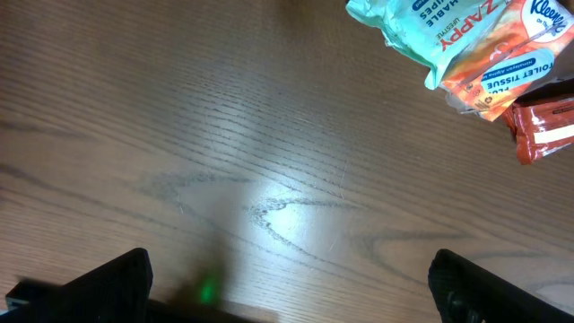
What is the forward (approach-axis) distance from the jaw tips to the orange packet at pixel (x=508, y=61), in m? Something like 0.124 m.
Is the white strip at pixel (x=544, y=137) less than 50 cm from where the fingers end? Yep.
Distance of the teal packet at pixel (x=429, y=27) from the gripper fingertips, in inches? The fingertips are 6.3 in from the teal packet at pixel (x=429, y=27).
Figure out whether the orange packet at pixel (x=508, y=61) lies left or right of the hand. I'm going with right.
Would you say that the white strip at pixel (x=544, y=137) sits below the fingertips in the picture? Nope.
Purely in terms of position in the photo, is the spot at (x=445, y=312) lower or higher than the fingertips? In the photo, the spot at (x=445, y=312) appears lower than the fingertips.
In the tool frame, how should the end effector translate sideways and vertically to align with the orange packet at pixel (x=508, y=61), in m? The alignment correction needed for the orange packet at pixel (x=508, y=61) in the tool frame is 0.141 m right and 0.049 m up.
